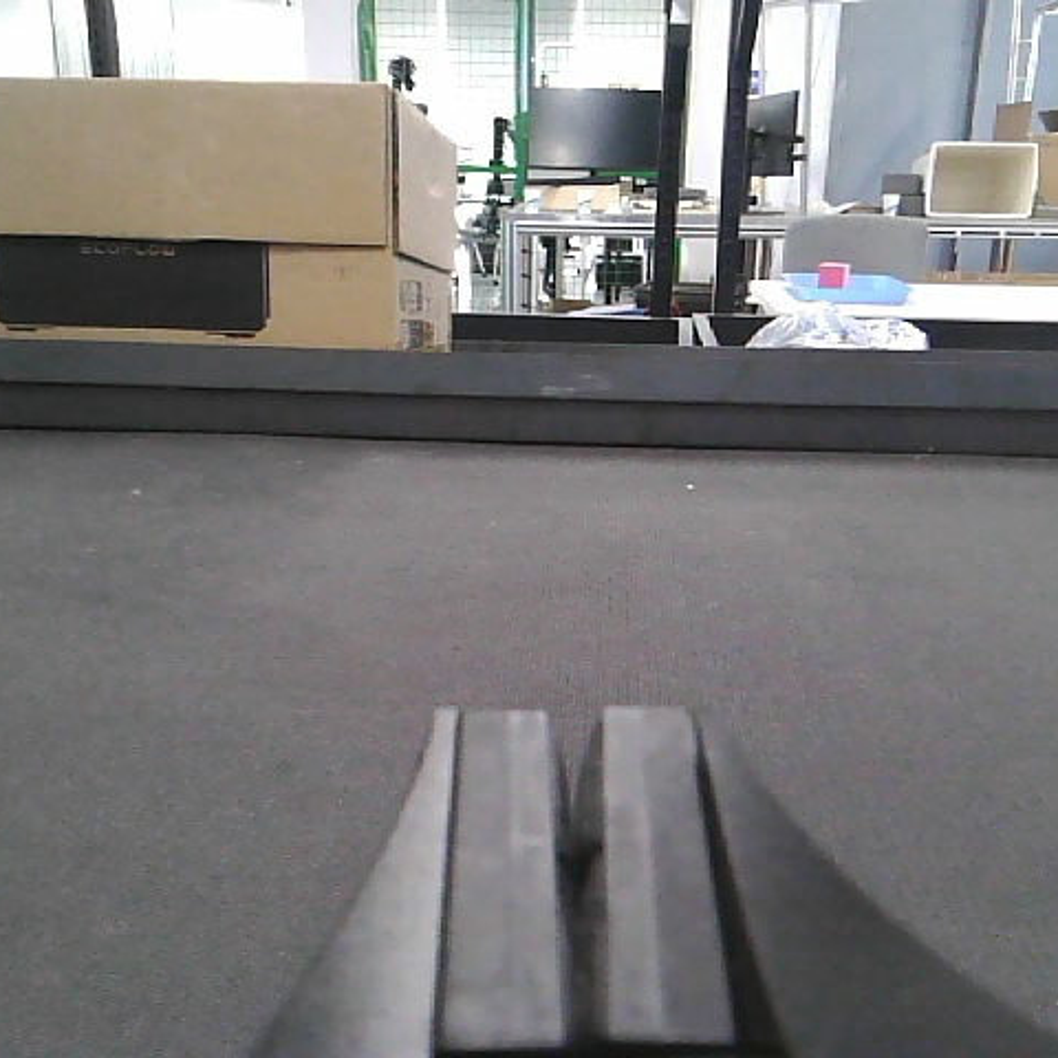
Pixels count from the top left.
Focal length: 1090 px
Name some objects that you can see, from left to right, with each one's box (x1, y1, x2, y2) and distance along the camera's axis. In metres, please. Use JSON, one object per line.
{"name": "clear plastic bag", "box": [747, 302, 928, 350], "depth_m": 1.550}
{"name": "gray office chair", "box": [782, 214, 930, 282], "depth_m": 2.665}
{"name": "blue box", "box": [785, 273, 910, 304], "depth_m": 2.061}
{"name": "pink box", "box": [818, 262, 851, 289], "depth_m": 2.095}

